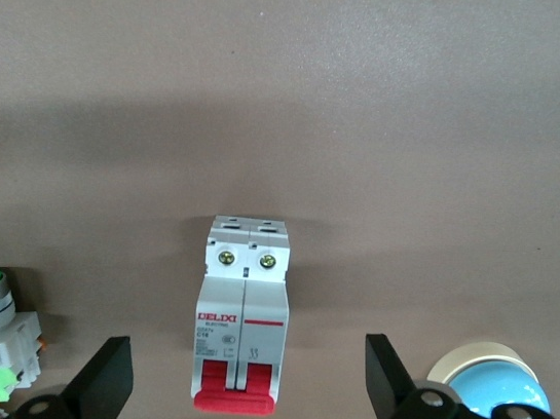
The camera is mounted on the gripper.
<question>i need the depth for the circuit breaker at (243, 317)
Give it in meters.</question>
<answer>Roughly 0.157 meters.</answer>
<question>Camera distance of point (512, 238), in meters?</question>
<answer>Roughly 0.221 meters from the viewpoint.</answer>
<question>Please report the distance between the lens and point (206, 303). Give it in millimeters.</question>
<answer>Estimated at 157 millimeters.</answer>
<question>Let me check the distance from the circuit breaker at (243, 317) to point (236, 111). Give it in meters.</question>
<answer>0.099 meters</answer>
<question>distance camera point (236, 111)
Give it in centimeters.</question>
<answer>Approximately 19.5 centimeters.</answer>
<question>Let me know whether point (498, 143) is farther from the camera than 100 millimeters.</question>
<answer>yes</answer>
